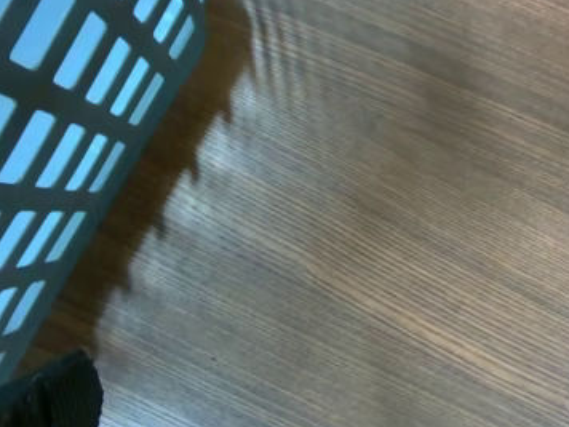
Q: What two moves in the plane at right angles to the fingers would put the TCP in line with the grey plastic lattice basket seen at column 26, row 18?
A. 90 mm right / 54 mm up
B. 90 mm right / 54 mm down
C. 90 mm left / 54 mm up
D. 90 mm left / 54 mm down
A: C
